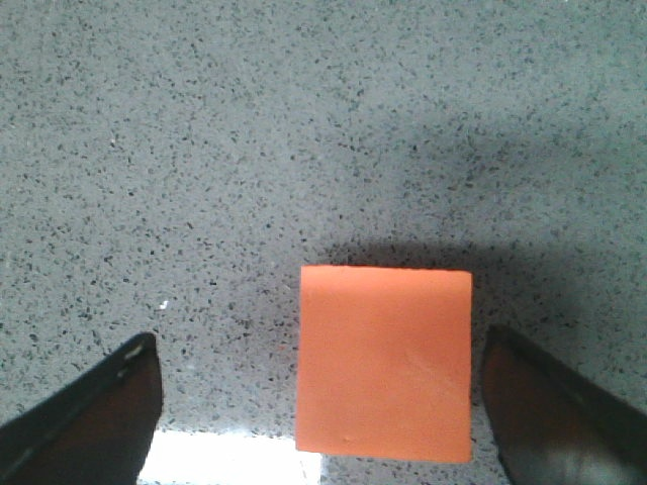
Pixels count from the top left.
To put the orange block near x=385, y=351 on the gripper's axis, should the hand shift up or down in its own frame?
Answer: down
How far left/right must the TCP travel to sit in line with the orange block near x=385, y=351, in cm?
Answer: 1.9 centimetres right
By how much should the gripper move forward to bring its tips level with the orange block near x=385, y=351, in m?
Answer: 0.046 metres
